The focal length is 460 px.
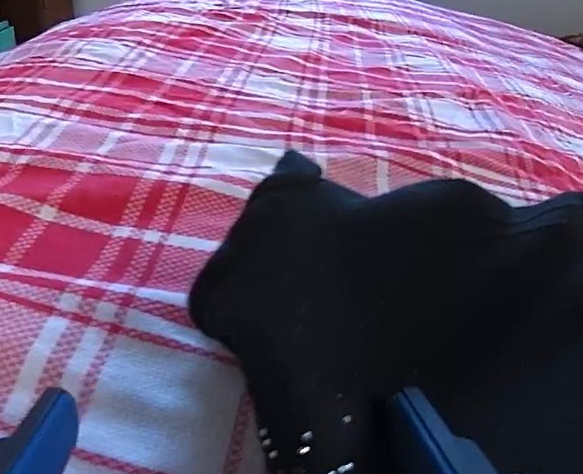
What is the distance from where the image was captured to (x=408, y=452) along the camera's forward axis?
0.093 metres

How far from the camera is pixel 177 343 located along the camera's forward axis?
141 mm

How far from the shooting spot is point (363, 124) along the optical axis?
327mm

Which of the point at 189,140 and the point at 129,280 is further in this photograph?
the point at 189,140

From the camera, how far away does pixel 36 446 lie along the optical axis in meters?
0.074

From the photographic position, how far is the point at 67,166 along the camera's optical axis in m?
0.213

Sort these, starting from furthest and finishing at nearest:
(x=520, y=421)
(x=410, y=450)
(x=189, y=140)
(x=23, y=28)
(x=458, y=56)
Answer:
(x=23, y=28) → (x=458, y=56) → (x=189, y=140) → (x=520, y=421) → (x=410, y=450)

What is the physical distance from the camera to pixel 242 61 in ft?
1.358

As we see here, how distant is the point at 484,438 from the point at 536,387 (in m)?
0.026

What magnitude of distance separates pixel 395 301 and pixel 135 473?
88 mm

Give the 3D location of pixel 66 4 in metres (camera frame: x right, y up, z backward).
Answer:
(-1.058, 1.177, -1.828)

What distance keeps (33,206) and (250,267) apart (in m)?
0.122

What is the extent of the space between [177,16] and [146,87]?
254 millimetres

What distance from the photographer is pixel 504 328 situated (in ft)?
0.439

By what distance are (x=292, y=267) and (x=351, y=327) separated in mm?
23

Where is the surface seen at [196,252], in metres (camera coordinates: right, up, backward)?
(-0.038, -0.006, -0.181)

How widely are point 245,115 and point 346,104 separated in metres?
0.098

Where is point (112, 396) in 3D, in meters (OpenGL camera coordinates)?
(-0.052, -0.047, -0.120)

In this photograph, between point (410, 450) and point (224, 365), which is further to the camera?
point (224, 365)

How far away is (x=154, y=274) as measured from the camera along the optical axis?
0.544ft

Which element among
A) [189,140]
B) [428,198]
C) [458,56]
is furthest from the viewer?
[458,56]

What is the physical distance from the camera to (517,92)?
1.608 feet

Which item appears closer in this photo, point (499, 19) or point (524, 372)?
point (524, 372)
